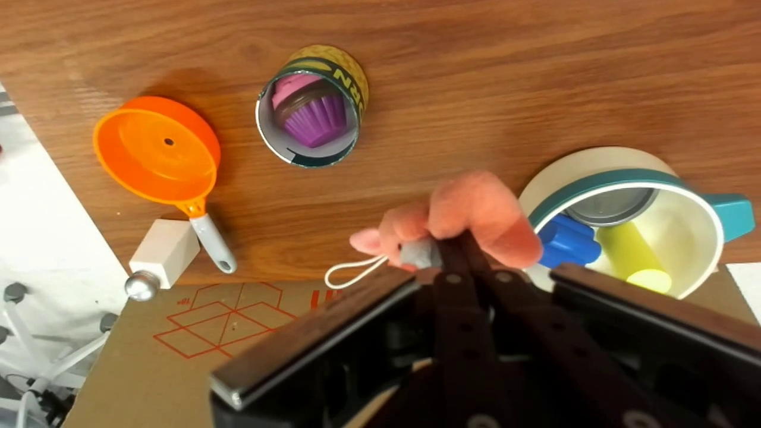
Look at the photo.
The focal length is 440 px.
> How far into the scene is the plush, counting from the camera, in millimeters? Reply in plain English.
165 millimeters.
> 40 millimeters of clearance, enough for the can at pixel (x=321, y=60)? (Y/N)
N
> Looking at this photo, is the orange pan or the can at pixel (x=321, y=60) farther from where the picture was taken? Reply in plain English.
Farther: the orange pan
